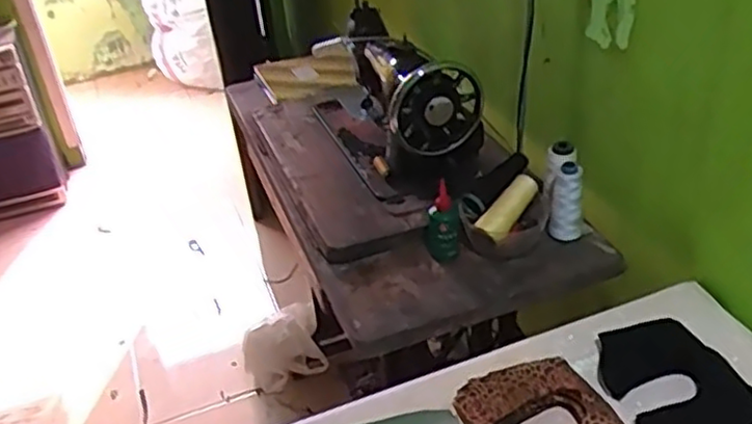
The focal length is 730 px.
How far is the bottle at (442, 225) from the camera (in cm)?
99.3
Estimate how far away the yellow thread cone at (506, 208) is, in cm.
100.5
